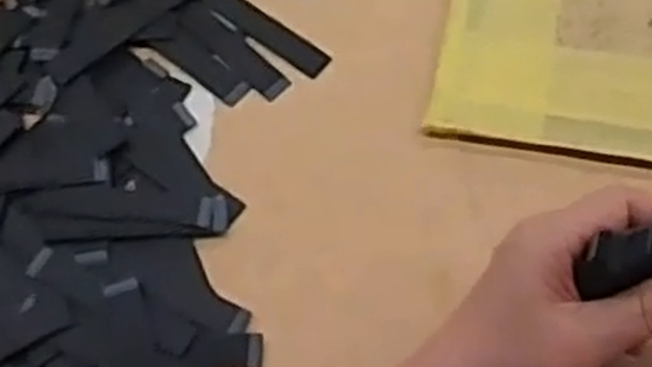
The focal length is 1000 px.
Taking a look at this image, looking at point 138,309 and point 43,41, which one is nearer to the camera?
point 138,309

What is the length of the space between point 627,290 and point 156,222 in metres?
0.245

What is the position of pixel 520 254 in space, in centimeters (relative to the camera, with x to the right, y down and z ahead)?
(8.2, 3.0, 41.3)

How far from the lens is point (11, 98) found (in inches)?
22.20

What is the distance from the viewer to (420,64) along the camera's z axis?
0.559 meters

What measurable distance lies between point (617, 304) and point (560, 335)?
0.088ft

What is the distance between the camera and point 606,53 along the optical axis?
21.54 inches

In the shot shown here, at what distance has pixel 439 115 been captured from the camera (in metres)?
0.544

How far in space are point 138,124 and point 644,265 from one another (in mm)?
288

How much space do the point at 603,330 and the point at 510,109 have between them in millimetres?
170

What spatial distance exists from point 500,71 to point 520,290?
0.176 meters

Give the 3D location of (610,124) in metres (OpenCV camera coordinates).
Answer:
(0.154, -0.032, 0.525)

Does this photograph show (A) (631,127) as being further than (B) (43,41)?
No

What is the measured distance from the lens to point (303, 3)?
0.585 m

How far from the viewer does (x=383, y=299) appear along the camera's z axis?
0.501 metres

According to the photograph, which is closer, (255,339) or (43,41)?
(255,339)

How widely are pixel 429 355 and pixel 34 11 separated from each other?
0.322m

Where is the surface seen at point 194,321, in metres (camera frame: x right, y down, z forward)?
(-0.063, 0.067, 0.499)

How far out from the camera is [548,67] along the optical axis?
1.789 ft

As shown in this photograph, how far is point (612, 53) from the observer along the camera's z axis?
0.547m

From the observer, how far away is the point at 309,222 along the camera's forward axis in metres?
0.526
